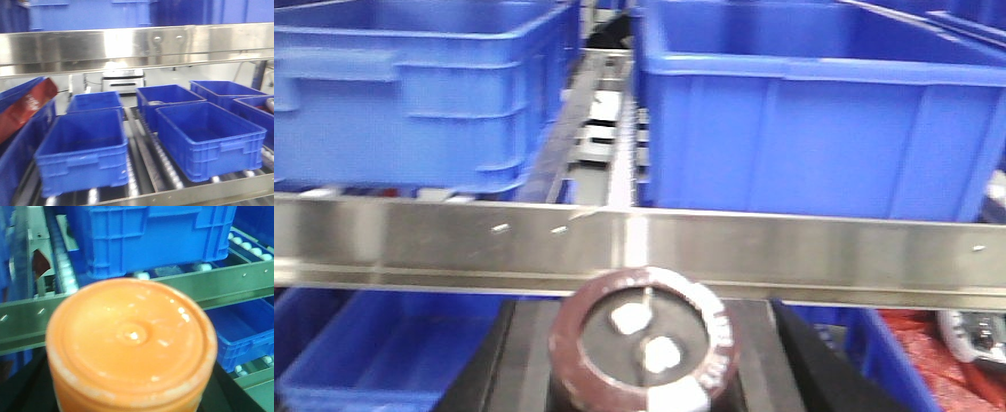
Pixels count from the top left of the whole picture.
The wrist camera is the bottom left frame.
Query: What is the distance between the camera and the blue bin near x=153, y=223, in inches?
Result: 19.6in
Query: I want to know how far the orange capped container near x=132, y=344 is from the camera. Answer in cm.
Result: 8.1cm
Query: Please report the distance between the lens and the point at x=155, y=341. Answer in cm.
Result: 8.3cm
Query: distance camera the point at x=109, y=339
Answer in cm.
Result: 8.2cm
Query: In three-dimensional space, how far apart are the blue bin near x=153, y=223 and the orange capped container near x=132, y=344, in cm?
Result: 45.5cm
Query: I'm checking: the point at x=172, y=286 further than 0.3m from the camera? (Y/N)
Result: Y
